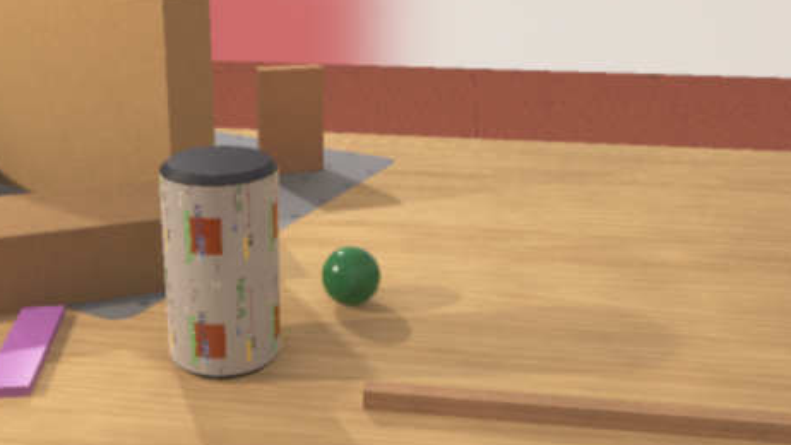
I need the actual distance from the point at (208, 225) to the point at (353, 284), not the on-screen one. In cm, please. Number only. 13.6
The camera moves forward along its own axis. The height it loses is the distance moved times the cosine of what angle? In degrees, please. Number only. 69
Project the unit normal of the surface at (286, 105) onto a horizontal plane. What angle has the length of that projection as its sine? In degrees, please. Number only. 90
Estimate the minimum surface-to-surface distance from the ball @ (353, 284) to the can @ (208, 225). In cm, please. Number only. 5.0
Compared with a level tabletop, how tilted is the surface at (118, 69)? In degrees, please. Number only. 90
